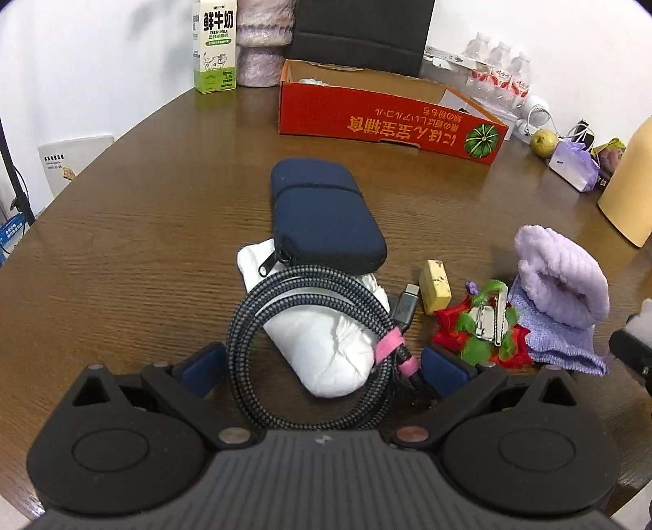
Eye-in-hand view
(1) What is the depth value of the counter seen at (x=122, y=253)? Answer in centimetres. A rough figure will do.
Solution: About 20 centimetres from the camera.
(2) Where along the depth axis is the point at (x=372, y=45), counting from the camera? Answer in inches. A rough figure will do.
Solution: It's 18 inches away.
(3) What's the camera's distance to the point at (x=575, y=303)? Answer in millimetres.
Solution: It's roughly 174 millimetres from the lens.
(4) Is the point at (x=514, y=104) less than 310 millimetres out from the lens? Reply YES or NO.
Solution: NO
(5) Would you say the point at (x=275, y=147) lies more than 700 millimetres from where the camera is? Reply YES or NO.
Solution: NO
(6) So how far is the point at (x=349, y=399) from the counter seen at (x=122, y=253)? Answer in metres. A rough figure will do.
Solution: I'd say 0.19 metres.
